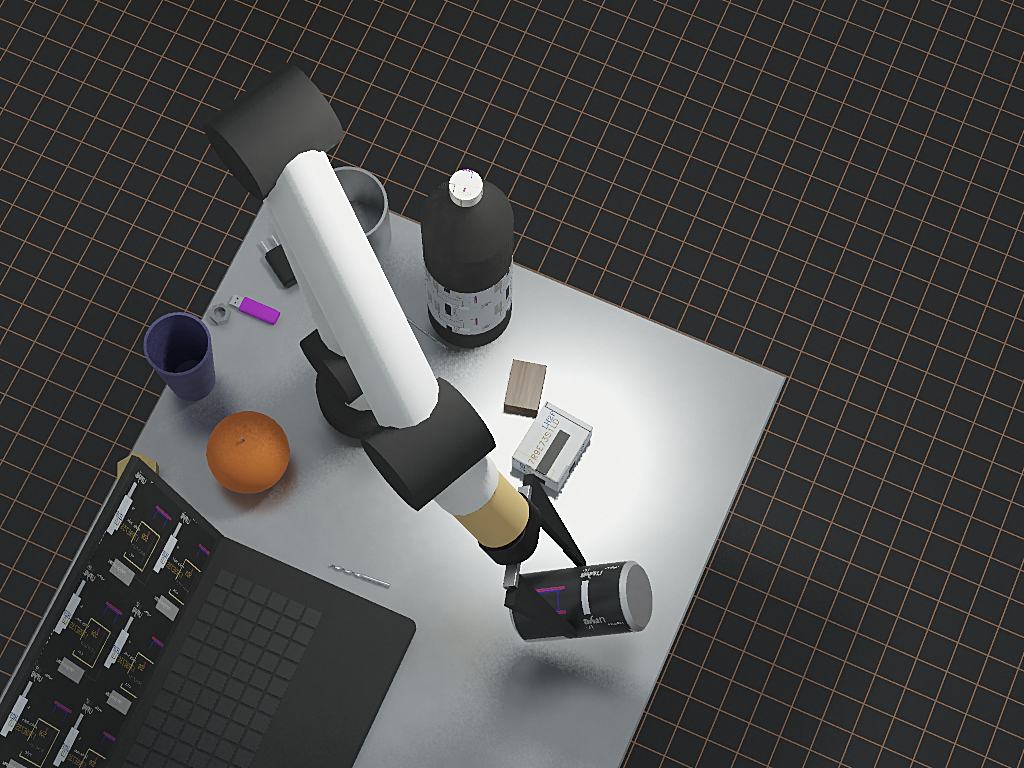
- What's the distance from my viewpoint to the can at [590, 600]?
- approximately 1.86 meters
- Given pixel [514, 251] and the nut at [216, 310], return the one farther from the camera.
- pixel [514, 251]
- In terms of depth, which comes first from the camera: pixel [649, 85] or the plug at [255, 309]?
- the plug at [255, 309]
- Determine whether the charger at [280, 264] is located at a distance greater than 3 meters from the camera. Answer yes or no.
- no
